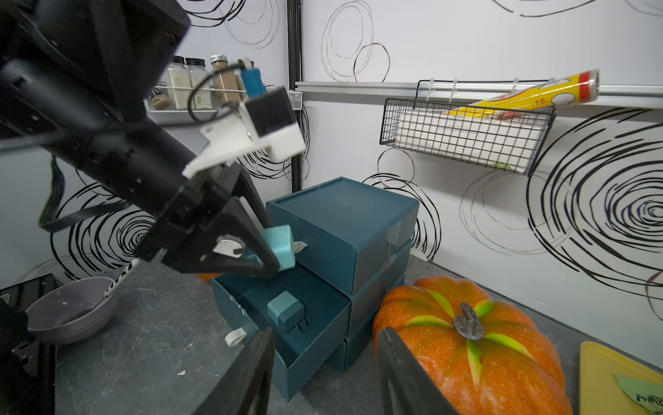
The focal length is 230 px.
From the camera, pixel <280, 19> is more distant than pixel <423, 297> by 40.6 cm.
Going straight from pixel <512, 371> to pixel <423, 297> covers 11.6 cm.
From the viewpoint of this photo, pixel <354, 141> is 77.9 cm away.
Of pixel <428, 159> and pixel <512, 371>, the one in front from the camera's view is pixel <512, 371>.
